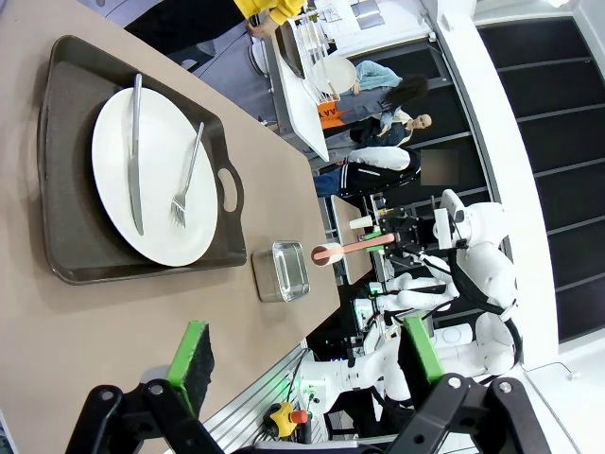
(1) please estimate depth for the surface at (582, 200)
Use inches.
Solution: 143.1 in from the camera.
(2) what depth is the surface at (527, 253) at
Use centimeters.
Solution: 388.3 cm, roughly.
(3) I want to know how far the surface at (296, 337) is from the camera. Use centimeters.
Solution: Depth: 80.3 cm.
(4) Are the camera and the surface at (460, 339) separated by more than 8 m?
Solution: no
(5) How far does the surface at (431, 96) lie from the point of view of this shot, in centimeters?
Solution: Roughly 447.4 cm from the viewpoint.
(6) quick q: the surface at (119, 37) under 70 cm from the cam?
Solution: yes
